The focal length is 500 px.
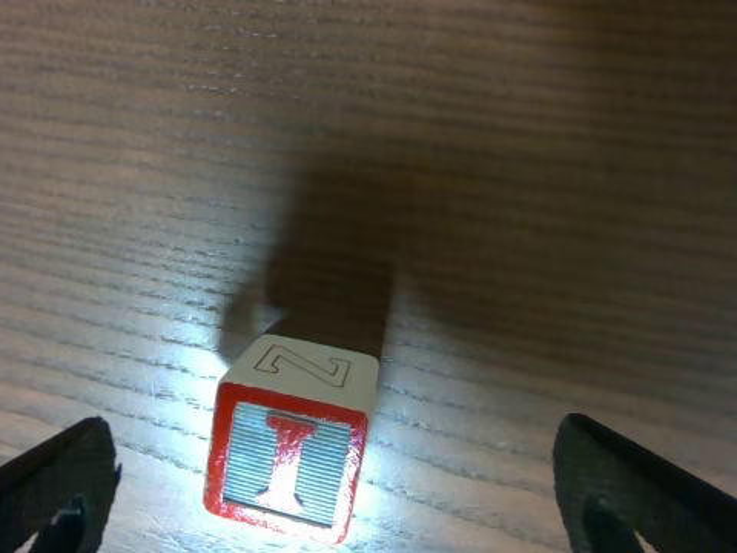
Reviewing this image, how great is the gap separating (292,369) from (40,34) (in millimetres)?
101

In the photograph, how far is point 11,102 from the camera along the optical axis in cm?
11.7

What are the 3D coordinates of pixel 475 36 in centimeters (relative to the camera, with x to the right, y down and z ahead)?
(2.3, -5.1, 10.8)

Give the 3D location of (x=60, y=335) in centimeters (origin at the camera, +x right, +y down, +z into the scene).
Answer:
(-8.3, 1.6, 12.7)

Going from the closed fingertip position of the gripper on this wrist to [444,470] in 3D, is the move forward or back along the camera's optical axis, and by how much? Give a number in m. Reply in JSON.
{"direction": "forward", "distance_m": 0.031}

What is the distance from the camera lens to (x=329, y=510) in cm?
9.5

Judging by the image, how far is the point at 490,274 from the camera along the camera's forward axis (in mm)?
117

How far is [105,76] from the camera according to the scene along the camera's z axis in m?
0.114

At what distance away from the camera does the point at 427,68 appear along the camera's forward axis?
11.0cm

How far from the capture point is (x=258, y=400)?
9.3 cm

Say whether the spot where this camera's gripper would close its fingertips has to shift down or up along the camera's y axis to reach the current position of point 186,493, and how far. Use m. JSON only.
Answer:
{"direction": "down", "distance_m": 0.025}

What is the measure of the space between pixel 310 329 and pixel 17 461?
0.066 metres

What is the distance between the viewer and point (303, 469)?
9.4 centimetres

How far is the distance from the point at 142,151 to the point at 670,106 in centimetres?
11.8

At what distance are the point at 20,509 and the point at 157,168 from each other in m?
0.078

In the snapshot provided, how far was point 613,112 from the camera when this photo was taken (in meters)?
0.109

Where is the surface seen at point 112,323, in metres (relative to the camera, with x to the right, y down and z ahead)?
(-0.067, 0.012, 0.125)

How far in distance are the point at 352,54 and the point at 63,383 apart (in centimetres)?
11.3

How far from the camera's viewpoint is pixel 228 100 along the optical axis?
0.113 m

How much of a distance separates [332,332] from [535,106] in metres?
0.068

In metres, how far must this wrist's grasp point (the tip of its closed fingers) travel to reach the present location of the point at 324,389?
0.013

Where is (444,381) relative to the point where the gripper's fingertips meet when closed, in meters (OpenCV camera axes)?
(0.026, -0.009, 0.028)
